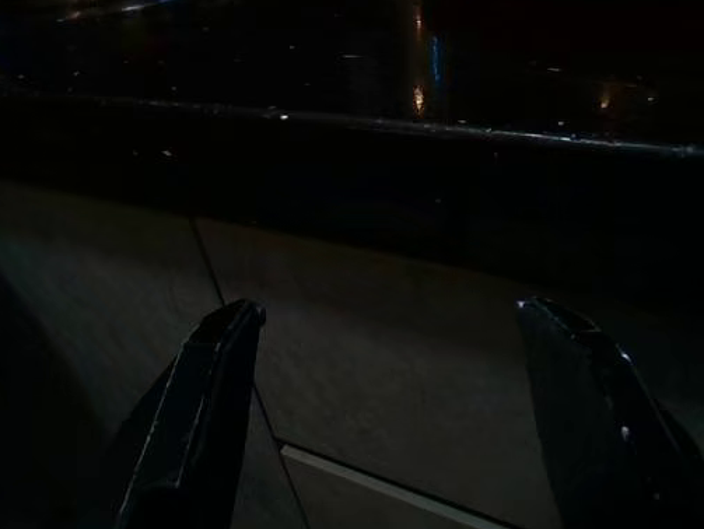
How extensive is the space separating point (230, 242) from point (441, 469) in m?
0.16

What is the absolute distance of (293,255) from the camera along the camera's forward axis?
0.24m

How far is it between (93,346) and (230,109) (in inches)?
11.15

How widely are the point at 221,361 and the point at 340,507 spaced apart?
33.2 cm

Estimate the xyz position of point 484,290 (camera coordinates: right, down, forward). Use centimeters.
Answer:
(4.7, 0.9, 20.2)

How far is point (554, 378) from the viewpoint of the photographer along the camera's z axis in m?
0.10

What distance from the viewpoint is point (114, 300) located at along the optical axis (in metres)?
0.34

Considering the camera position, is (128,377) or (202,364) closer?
(202,364)

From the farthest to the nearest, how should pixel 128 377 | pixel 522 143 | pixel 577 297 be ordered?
pixel 128 377 > pixel 577 297 > pixel 522 143

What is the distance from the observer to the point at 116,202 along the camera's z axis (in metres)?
0.26

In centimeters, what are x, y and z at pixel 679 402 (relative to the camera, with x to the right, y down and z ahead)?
(11.2, 4.7, 19.5)

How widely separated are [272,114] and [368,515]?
289mm

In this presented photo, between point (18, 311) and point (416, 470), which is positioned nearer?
point (416, 470)

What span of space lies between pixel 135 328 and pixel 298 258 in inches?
6.49

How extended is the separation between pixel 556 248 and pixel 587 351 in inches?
3.28

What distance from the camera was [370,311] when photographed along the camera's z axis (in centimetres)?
23.9

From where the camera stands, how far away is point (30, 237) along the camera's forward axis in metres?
0.34

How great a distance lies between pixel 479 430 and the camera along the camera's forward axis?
0.26 metres

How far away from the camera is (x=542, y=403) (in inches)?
3.94

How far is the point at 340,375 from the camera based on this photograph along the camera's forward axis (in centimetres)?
28.1

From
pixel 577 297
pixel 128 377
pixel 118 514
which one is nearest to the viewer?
pixel 118 514

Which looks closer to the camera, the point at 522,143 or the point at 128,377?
the point at 522,143

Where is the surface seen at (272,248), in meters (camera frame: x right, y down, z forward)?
(-0.034, -0.007, 0.242)
